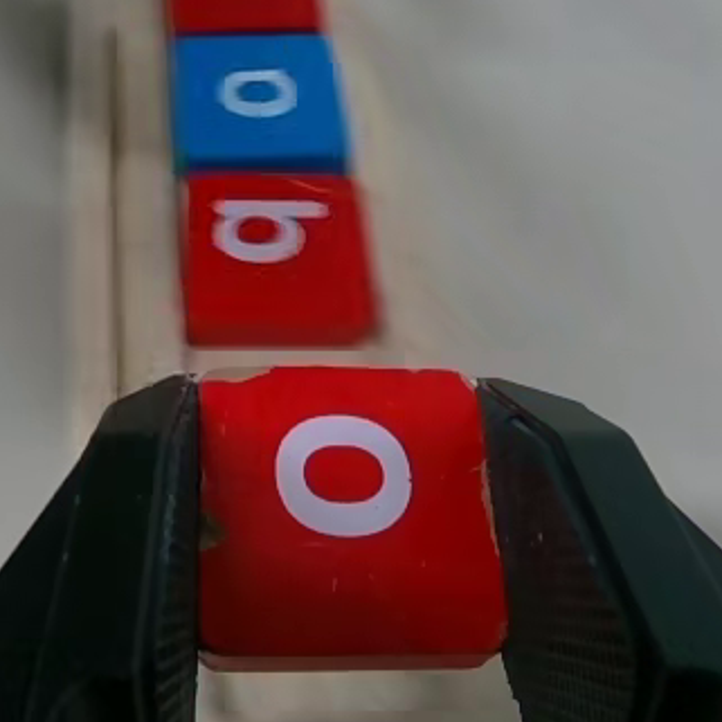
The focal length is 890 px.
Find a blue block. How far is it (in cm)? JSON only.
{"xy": [253, 95], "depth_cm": 16.0}
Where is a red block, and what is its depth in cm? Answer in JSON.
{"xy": [347, 534], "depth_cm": 8.4}
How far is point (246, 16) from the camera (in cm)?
16.9
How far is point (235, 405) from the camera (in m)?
0.094
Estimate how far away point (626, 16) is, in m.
0.190
